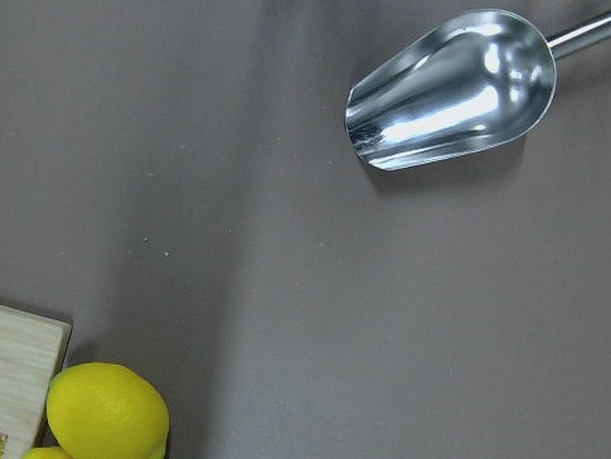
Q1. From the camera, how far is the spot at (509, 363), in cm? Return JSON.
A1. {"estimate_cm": 44.0}

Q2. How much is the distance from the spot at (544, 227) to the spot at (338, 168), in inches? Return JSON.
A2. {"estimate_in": 6.3}

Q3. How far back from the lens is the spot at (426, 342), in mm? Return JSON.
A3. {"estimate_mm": 440}

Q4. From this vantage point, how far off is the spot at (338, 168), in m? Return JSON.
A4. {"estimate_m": 0.444}

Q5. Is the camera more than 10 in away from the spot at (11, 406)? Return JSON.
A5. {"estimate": true}

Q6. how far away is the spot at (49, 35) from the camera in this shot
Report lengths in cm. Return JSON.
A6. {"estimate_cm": 44.6}

